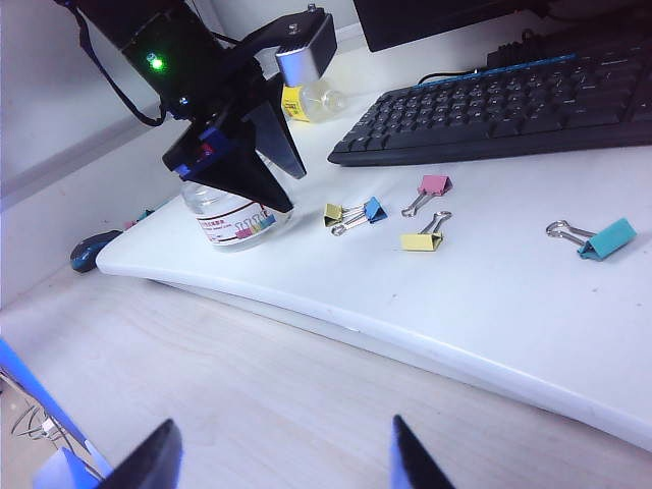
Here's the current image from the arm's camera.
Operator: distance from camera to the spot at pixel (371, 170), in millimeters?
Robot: That's 486 mm.
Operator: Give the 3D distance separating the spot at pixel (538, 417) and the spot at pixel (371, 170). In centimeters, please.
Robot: approx 29.7 cm
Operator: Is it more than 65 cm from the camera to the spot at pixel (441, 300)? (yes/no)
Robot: no
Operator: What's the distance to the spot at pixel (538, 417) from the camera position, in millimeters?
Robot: 253 mm from the camera.
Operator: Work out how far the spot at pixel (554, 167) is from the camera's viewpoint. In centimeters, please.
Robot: Around 35.0 cm.
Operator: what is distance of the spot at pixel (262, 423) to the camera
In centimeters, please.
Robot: 33.0 cm.
